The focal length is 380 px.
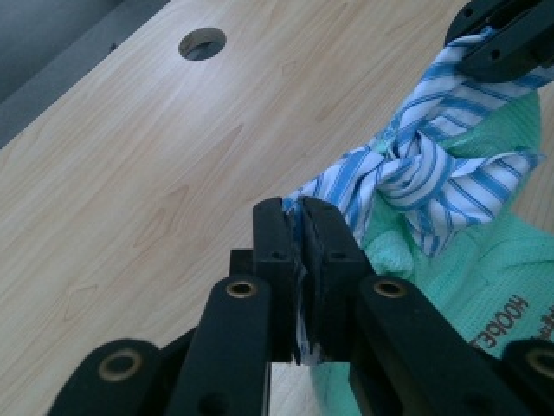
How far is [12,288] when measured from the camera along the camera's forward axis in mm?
269

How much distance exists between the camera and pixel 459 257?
21.8 centimetres

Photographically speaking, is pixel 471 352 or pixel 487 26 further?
pixel 487 26

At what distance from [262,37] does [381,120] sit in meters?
0.150

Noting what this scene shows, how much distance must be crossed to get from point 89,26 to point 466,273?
58.89 inches

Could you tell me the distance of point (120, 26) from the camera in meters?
1.275

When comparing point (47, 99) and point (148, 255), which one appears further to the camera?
point (47, 99)

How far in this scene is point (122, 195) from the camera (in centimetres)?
29.7

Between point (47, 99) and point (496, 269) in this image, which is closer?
point (496, 269)

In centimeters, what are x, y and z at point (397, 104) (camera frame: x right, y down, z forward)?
(9.6, -8.3, 30.7)

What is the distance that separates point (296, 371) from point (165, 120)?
23.2cm

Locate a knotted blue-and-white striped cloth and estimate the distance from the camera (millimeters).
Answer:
(428,170), 104 millimeters

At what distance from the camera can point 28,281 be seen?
0.886 ft

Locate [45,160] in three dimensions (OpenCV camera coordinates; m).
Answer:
(-0.208, -0.043, 0.324)

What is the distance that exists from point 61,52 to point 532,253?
1.470 m

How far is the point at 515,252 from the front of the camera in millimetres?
233

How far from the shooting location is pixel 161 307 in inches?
9.84

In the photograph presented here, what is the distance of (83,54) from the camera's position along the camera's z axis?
1.231 meters
